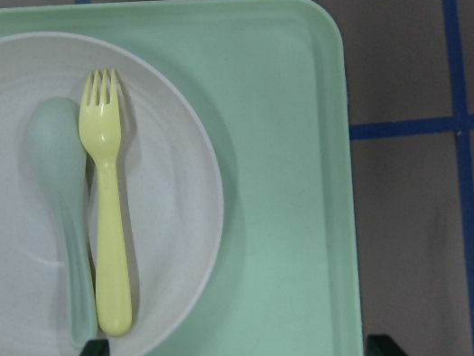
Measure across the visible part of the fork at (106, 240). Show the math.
Physical span ≈ 15.8 cm
Opposite edges: (96, 71), (112, 335)
Span in the image = √((112 - 96)² + (335 - 71)²) = 264 px
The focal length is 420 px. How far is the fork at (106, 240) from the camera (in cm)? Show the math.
Distance = focal length × physical span / span in the image = 420 × 15.8 / 264 = 25.1 cm
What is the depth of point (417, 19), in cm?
26.7
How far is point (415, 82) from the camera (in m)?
0.266
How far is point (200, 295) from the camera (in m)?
0.261
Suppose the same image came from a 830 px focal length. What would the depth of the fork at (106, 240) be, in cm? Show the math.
Distance = focal length × physical span / span in the image = 830 × 15.8 / 264 = 49.7 cm
